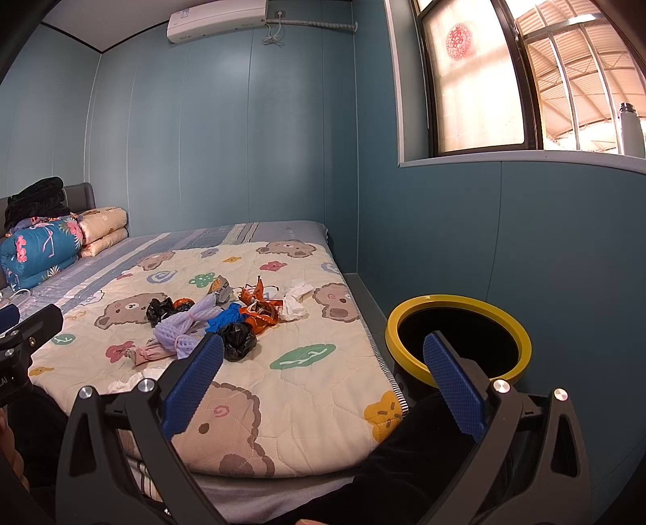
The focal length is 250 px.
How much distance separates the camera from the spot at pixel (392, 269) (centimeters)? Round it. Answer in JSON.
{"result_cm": 132}
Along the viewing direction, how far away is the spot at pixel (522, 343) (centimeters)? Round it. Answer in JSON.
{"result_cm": 31}
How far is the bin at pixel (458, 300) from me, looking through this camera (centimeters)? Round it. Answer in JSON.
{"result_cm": 48}
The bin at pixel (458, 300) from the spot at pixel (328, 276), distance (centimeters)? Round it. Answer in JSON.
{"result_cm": 36}
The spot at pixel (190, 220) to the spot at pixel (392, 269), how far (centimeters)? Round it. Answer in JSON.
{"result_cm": 163}
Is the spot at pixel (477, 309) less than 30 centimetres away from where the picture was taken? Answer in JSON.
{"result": false}
